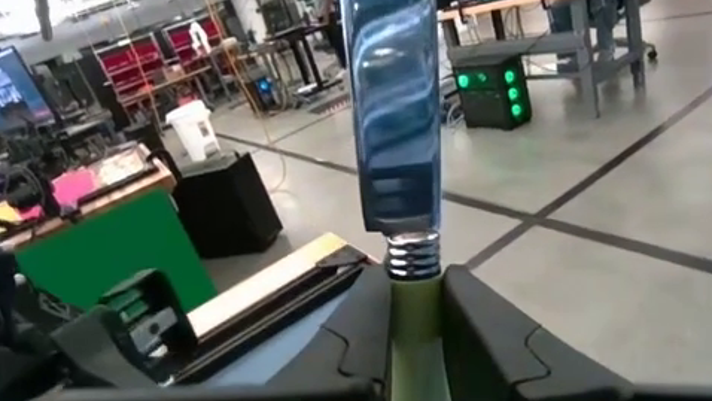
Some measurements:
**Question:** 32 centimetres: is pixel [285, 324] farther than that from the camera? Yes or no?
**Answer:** yes

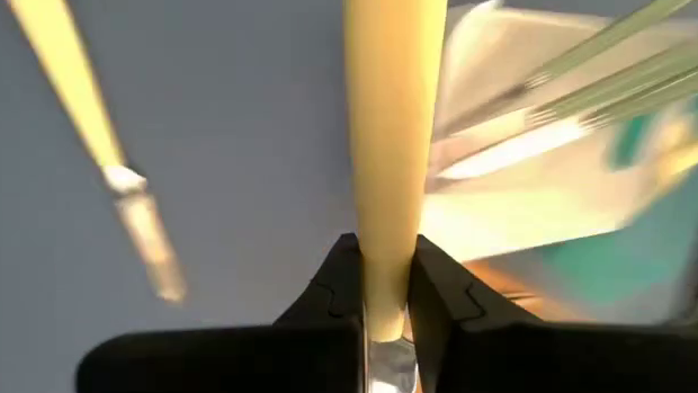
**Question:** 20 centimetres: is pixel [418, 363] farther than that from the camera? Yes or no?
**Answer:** no

